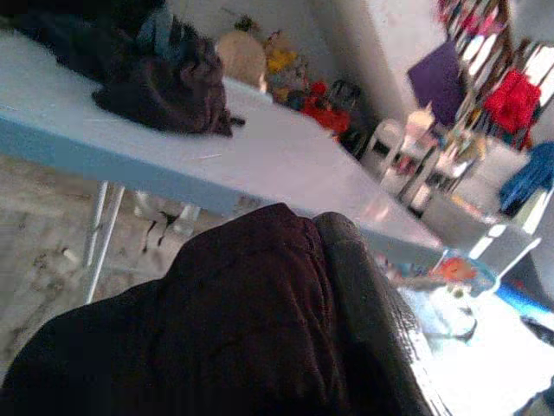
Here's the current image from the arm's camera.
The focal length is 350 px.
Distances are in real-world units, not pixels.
> The spot at 233,139 and the spot at 57,237: distance? A rough figure will do.
approx. 38in
> Say the depth of the spot at 57,237. A rough figure will do.
approx. 48in
> Give me the depth of the spot at 237,129. A rough figure will do.
approx. 26in
> From where this photo was taken, how far away is the spot at 171,197? A rough figure will do.
approx. 17in
